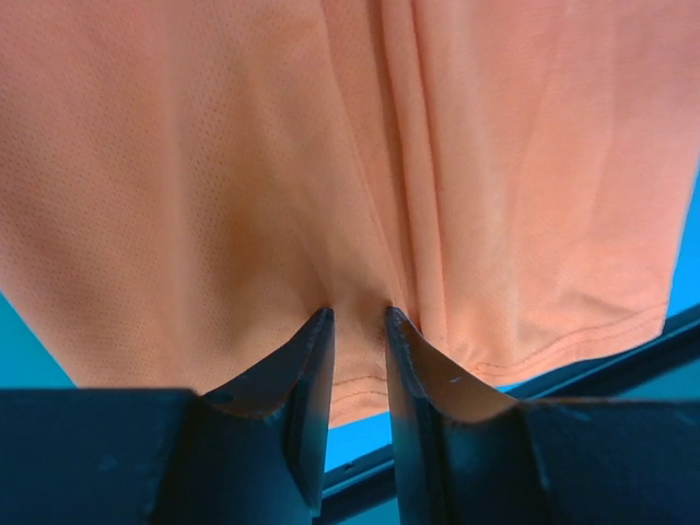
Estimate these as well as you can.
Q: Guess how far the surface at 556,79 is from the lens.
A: The range from the camera to the surface at 556,79 is 12.6 centimetres.
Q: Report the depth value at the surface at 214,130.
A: The surface at 214,130 has a depth from the camera of 10.9 centimetres.
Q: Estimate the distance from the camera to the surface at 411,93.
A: The surface at 411,93 appears at a camera distance of 11.2 centimetres.
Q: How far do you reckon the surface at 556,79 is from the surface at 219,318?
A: Straight-line distance, the surface at 556,79 to the surface at 219,318: 12.7 centimetres.
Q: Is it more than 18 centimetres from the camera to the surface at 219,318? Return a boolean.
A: False
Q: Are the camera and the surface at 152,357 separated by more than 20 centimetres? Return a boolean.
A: False
